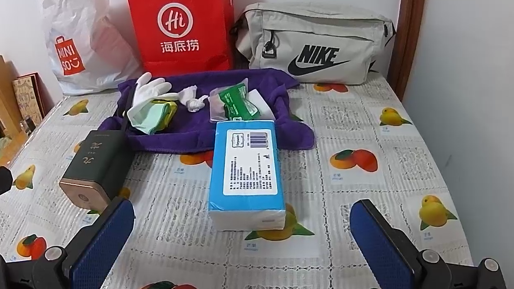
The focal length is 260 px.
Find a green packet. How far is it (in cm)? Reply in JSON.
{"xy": [237, 107], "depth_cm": 44.9}
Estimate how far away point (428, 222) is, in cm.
28.1
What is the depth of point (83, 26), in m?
0.464
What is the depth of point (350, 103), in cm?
52.1
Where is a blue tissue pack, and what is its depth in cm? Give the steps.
Position in the image: (244, 184)
Endpoints: (210, 176), (280, 174)
Apparent span = sqrt((280 - 210)^2 + (176 - 174)^2) = 70 px
Real span: about 8.6 cm
Distance from the camera = focal length * real span / apparent span = 260 * 8.6 / 70 = 31.9 cm
